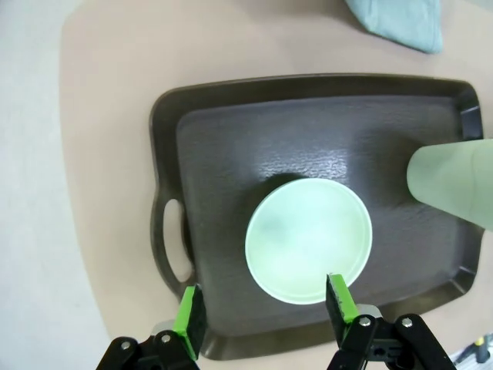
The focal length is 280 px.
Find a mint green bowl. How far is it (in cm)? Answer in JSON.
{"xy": [309, 231], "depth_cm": 27.8}
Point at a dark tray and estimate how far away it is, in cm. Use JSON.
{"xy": [232, 140], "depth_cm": 27.9}
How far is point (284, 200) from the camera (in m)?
0.27
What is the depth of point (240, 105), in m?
0.28
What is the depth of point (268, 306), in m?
0.31
